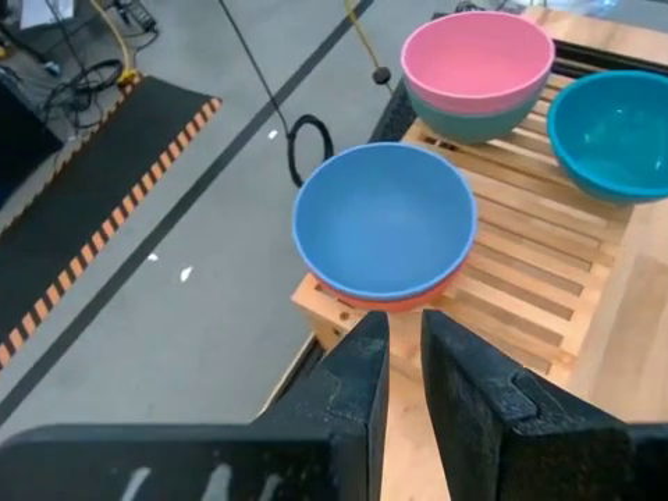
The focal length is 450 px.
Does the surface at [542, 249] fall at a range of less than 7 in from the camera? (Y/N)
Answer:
N
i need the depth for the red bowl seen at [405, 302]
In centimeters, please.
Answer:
35.1 cm or so.
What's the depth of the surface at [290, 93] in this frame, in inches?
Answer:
86.5 in.
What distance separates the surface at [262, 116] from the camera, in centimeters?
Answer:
I'd estimate 213.7 cm.
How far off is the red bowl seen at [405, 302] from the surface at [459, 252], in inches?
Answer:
roughly 2.3 in
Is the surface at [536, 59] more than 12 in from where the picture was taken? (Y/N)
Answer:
Y
